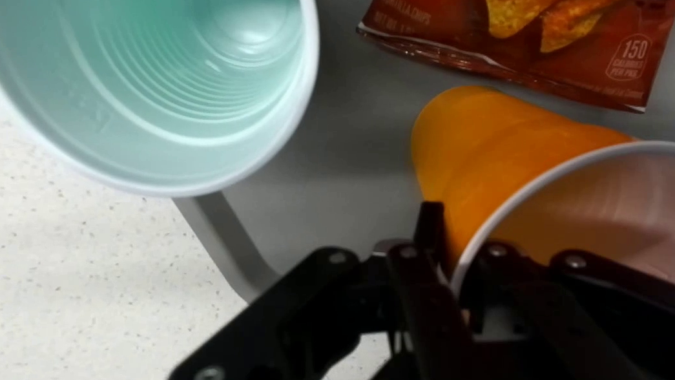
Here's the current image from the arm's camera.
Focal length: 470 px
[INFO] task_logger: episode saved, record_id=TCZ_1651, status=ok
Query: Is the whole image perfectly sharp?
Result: No, parts of it look soft and a bit blurry.
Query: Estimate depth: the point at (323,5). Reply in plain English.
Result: 22.8 cm from the camera.
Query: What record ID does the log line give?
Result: The record ID is TCZ_1651.
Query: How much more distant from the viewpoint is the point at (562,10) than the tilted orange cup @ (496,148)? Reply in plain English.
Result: I'd say 2.5 cm.
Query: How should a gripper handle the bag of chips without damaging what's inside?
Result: Pinch it gently by a sealed edge so the chips don't get crushed.
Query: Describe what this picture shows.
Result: A black gripper is at the rim of an orange cup lying on its side on a gray tray, with a red chip bag and a light teal cup nearby.
